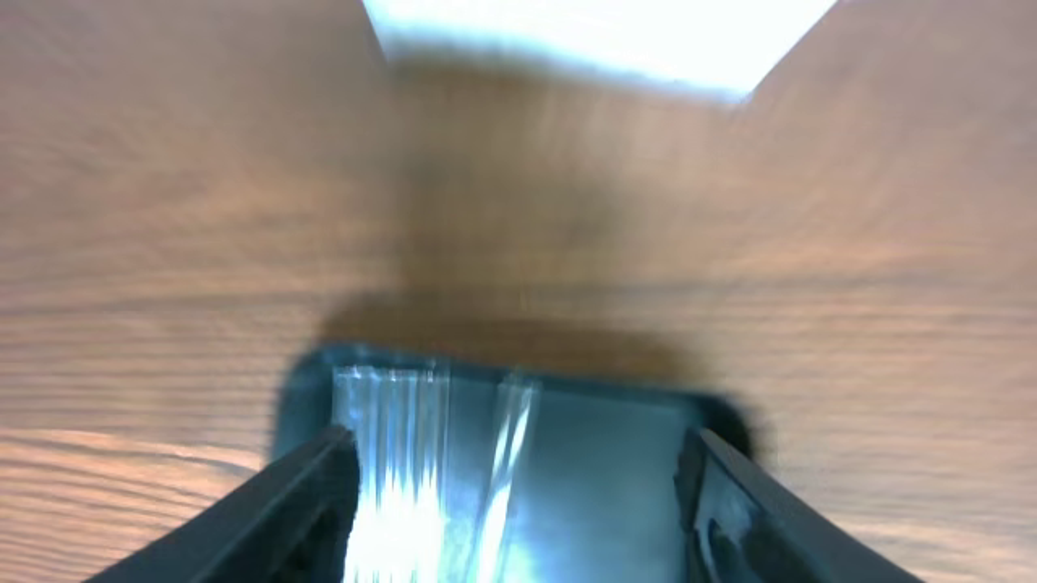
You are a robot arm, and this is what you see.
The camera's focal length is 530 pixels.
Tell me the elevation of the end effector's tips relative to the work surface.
13.9 cm
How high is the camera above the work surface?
23.9 cm
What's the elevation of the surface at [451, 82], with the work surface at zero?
0.0 cm
